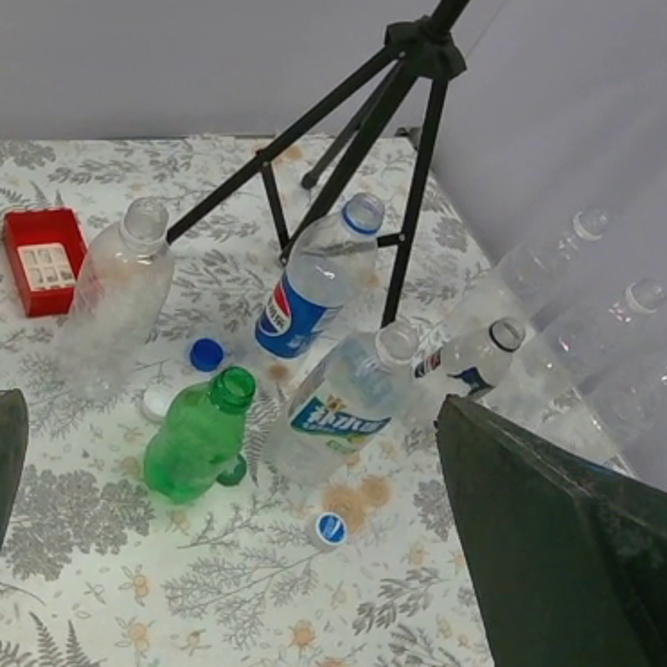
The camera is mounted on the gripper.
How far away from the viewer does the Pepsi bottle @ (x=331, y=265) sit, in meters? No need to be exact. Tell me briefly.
The Pepsi bottle @ (x=331, y=265) sits 0.53 m from the camera.
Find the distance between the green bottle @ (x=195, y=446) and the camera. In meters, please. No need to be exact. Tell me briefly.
The camera is separated from the green bottle @ (x=195, y=446) by 0.50 m.
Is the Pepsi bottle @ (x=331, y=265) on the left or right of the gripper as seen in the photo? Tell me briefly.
The side of the gripper that the Pepsi bottle @ (x=331, y=265) is on is the right.
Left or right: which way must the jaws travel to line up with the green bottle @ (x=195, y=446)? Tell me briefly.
The green bottle @ (x=195, y=446) is positioned to the gripper's left.
